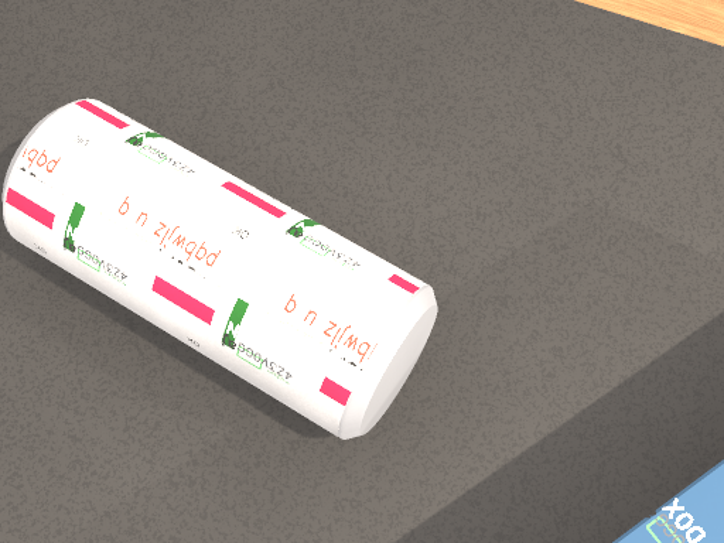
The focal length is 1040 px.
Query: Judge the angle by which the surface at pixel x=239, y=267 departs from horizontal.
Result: 14 degrees.
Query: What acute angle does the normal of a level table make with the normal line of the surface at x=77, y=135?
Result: 10 degrees.
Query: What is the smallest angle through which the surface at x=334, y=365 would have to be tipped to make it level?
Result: 36 degrees.
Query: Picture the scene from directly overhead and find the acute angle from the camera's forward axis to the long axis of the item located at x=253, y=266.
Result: 58 degrees.
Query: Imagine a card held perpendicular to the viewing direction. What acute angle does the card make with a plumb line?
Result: 65 degrees.
